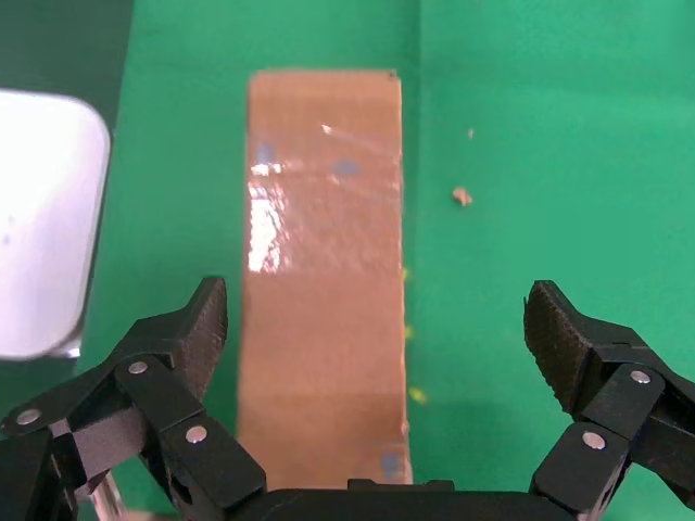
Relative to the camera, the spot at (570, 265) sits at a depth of 40.1cm.
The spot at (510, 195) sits 41.3cm from the camera.
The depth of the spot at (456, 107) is 42.8cm.
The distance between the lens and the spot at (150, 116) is 44.0cm.
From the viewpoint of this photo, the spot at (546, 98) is 42.7cm away.
